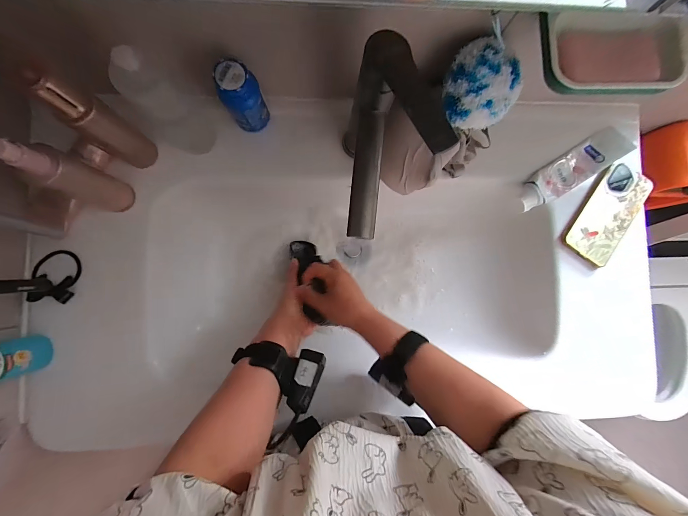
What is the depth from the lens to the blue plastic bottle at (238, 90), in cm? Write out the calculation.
Edges: (219, 61), (264, 128)
Actual span across the line of sight ≈ 10.1 cm
Apparent span = √((264 − 219)² + (128 − 61)²) = 81 px
Focal length ≈ 310 px
Distance = focal length × actual span / apparent span = 310 × 10.1 / 81 = 38.7 cm
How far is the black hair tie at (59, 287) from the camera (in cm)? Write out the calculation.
Edges: (31, 274), (81, 274)
Actual span across the line of sight ≈ 6.6 cm
Apparent span = 81 − 31 = 50 px
Distance = focal length × actual span / apparent span = 310 × 6.6 / 50 = 40.9 cm
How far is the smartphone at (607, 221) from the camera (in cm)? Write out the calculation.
Edges: (638, 171), (581, 258)
Actual span across the line of sight ≈ 15.6 cm
Apparent span = √((638 − 581)² + (258 − 171)²) = 104 px
Distance = focal length × actual span / apparent span = 310 × 15.6 / 104 = 46.5 cm
